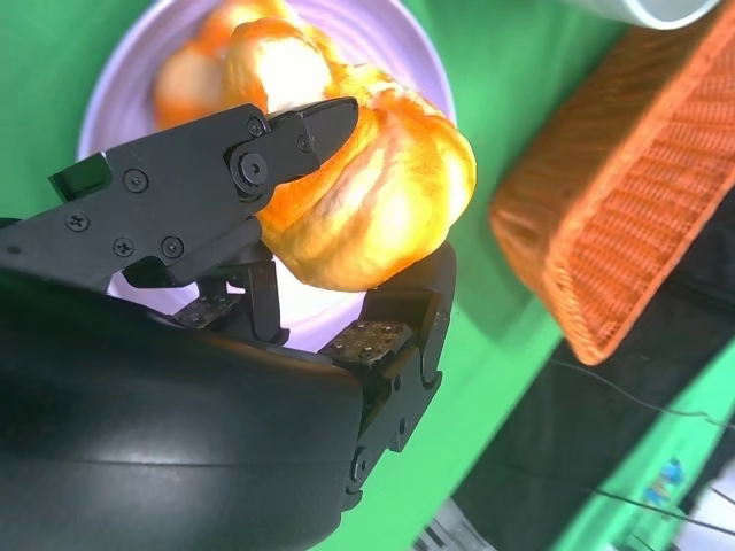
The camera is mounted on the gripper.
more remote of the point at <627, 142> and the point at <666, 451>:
The point at <666, 451>.
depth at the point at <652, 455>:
73.3 cm.
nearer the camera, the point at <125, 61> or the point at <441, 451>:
The point at <125, 61>.
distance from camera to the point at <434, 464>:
43.4 cm.
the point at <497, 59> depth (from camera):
29.0 cm.
